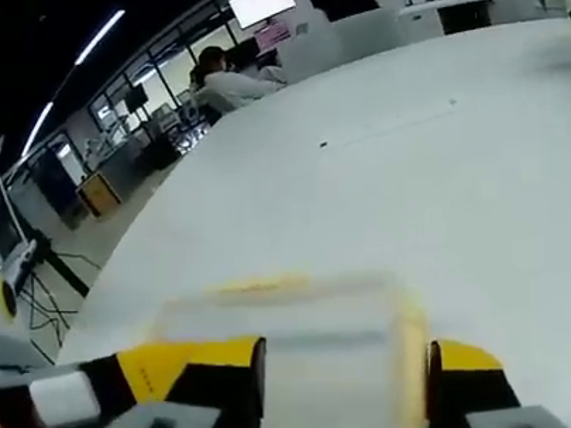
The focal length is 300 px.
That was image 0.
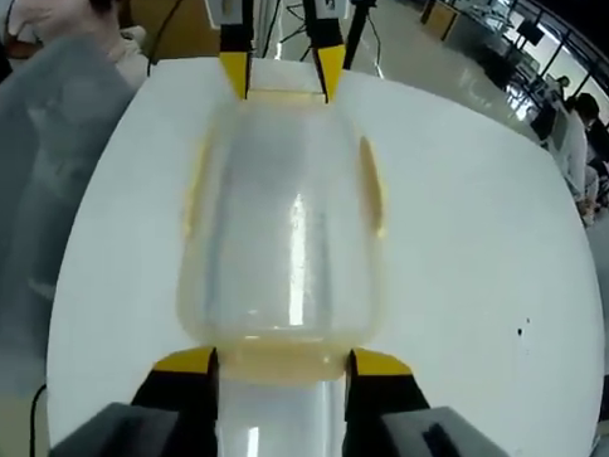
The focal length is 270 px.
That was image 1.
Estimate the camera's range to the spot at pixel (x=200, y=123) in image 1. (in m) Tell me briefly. Roughly 0.32 meters from the viewpoint.
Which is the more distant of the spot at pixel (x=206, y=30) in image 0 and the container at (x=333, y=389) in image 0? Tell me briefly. My answer is the spot at pixel (x=206, y=30) in image 0.
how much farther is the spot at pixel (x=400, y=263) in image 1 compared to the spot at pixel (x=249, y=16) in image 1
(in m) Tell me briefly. The gap is 0.14 meters.
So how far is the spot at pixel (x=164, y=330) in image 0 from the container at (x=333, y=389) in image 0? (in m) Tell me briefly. 0.22 meters
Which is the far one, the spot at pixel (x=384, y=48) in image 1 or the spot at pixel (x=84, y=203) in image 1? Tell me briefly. The spot at pixel (x=384, y=48) in image 1 is deeper.
